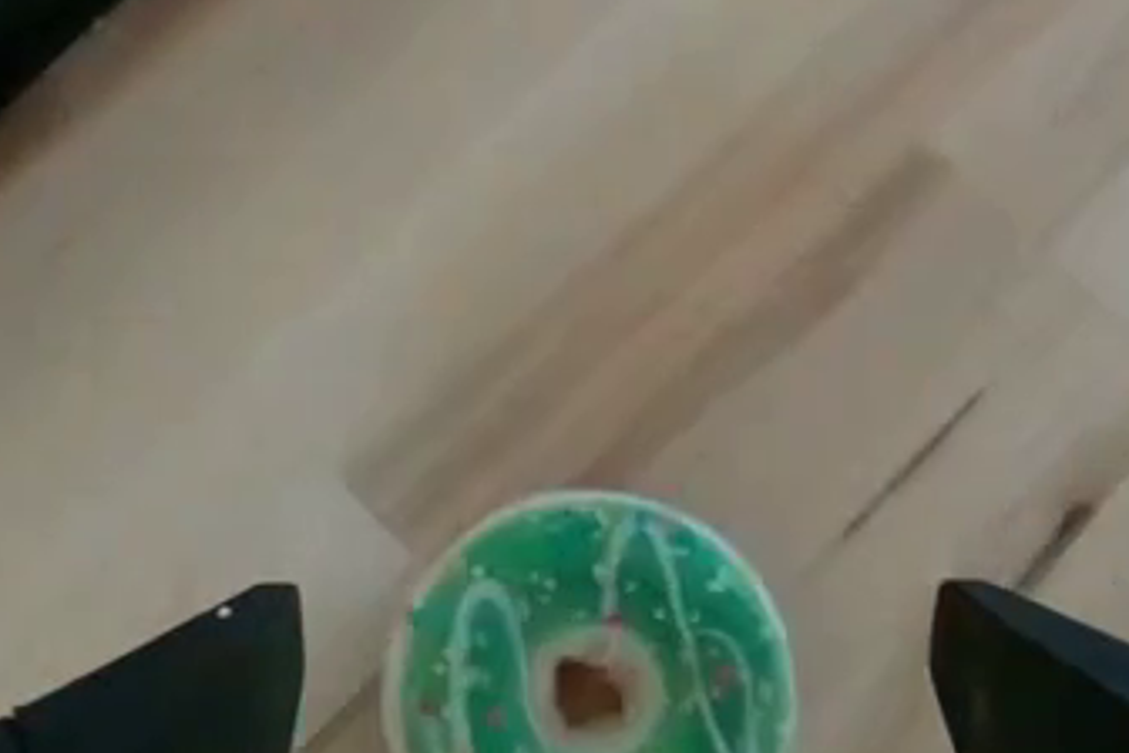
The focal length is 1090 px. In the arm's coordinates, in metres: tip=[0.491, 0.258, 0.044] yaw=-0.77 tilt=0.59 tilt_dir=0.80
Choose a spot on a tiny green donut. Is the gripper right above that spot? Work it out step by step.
Tiny green donut: at (593, 684)
Spot straight below the gripper: (615, 648)
Error right in the image ≈ -0.003 m
Error up in the image ≈ -0.004 m
Image right, in the arm's axes = (cos(yaw), sin(yaw)) = (cos(-0.77), sin(-0.77)) = (0.718, -0.696)
Image up, in the arm's axes = (-sin(yaw), cos(yaw)) = (0.696, 0.718)
Move = error right × image right + error up × image up = -0.003 × (0.718, -0.696) + (-0.004) × (0.696, 0.718) = (-0.005, -0.001) m
New position = tip + move = (0.491, 0.258) + (-0.005, -0.001) = (0.486, 0.257) m
Distance to move = √((-0.005)² + (-0.001)²) = 0.005 m
Lined up (within 0.02 m)? 0.005 < 0.02, so yes
